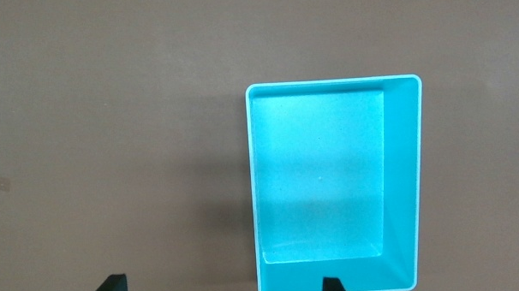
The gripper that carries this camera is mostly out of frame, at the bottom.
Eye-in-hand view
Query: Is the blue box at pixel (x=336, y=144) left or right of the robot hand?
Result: right
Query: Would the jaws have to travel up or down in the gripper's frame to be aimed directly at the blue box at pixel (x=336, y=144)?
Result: up
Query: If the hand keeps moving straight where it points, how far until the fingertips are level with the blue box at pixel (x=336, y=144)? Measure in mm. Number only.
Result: 401
